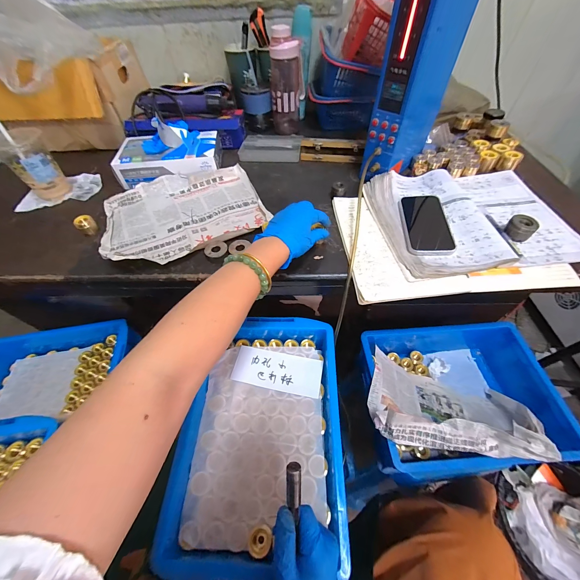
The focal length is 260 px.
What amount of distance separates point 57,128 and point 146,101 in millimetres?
243

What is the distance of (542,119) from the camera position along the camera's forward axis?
82.6 cm

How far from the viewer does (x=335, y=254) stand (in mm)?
457

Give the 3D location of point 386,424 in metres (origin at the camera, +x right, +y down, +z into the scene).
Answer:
(0.164, 0.227, 0.437)

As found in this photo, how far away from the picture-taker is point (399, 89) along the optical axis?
1.428 feet

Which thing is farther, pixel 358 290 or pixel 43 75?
pixel 43 75

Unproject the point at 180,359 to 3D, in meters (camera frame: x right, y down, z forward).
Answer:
(-0.094, 0.060, 0.221)

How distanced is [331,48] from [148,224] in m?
0.577

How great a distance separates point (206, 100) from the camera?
0.647 meters

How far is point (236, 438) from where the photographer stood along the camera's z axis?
0.426 meters

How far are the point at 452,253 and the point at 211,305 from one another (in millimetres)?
394

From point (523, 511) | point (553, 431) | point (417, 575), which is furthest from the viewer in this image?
point (523, 511)

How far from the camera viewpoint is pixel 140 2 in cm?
65.6

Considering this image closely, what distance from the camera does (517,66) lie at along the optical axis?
744 mm

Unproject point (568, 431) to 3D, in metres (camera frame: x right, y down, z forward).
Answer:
(0.497, 0.253, 0.460)

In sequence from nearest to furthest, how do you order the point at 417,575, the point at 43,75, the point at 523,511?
the point at 417,575, the point at 43,75, the point at 523,511

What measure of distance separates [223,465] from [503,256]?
547 mm

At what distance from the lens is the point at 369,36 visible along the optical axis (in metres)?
0.546

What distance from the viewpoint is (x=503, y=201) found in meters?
0.512

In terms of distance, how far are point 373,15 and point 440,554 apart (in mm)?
912

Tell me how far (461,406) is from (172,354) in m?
0.619

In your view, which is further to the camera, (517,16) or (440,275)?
(517,16)

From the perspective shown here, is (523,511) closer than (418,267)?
No
